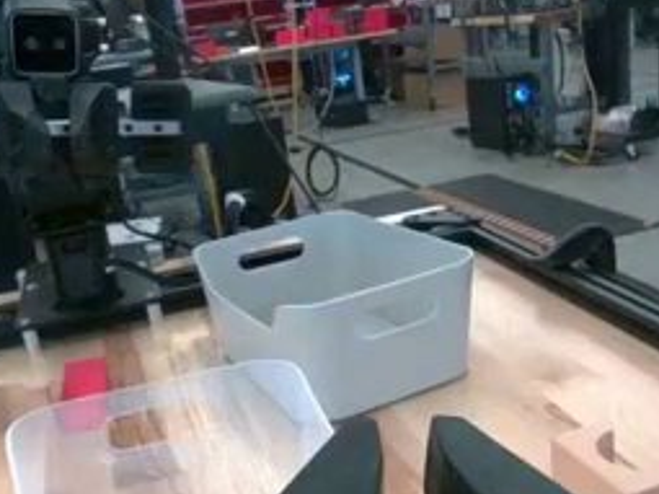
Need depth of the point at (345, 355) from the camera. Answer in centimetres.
49.5 cm
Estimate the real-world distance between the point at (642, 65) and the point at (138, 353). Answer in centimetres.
466.2 cm
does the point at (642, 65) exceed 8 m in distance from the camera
Nope
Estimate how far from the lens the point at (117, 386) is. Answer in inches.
23.6 in
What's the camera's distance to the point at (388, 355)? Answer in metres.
0.509 m
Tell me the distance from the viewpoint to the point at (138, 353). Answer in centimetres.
66.4 cm
